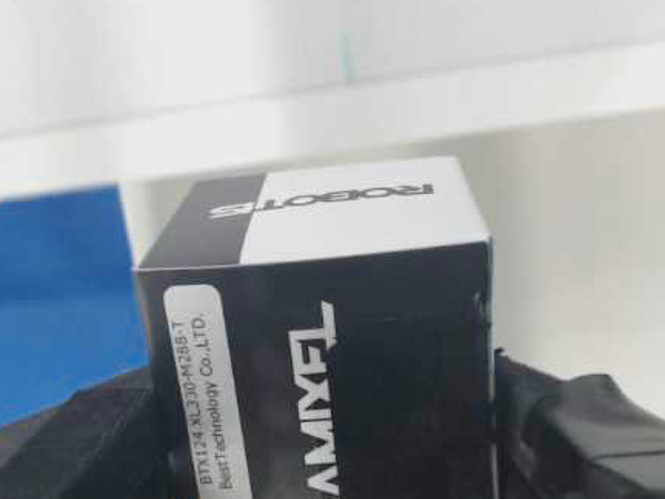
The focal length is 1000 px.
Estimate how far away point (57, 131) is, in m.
0.258
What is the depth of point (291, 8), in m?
0.240
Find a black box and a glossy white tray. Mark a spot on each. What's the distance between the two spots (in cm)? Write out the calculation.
Black box: at (320, 428), depth ≈ 12.0 cm
Glossy white tray: at (638, 242), depth ≈ 32.7 cm
Offset in the image plane ≈ 11.9 cm
Depth offset = 32.7 − 12.0 = 20.7 cm
Straight-line distance = √(offset in the image plane² + depth offset²) = √(11.9² + 20.7²) = 23.9 cm
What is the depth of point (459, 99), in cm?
24.2
